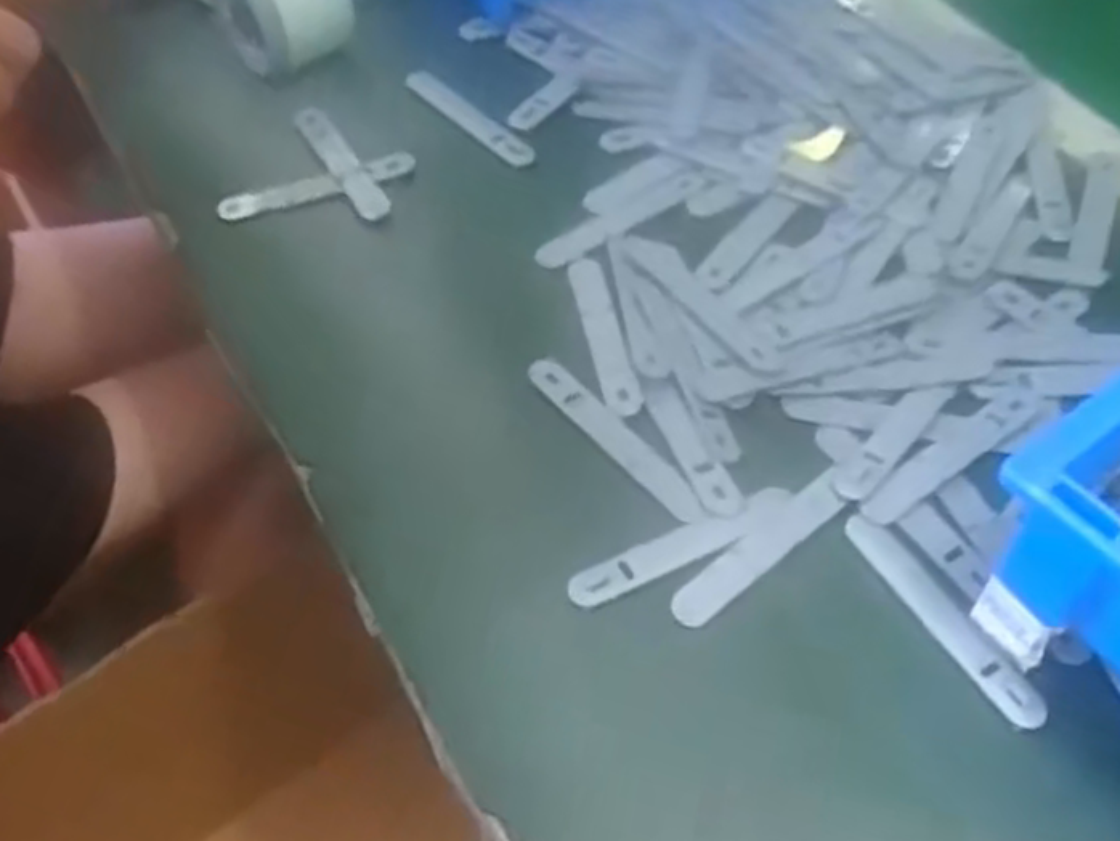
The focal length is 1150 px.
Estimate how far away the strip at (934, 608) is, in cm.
40.8
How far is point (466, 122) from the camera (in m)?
0.579
